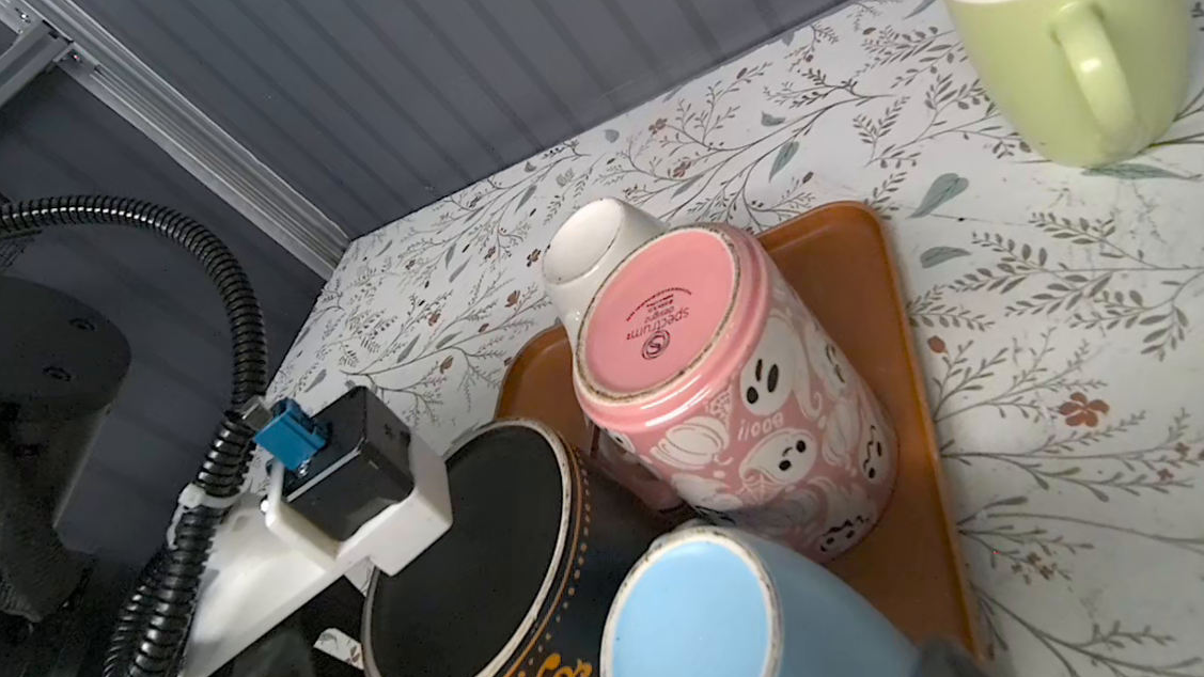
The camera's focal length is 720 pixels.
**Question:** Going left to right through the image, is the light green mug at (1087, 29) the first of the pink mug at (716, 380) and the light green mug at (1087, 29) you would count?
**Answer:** no

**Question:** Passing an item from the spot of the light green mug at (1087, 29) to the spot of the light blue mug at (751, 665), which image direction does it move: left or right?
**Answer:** left

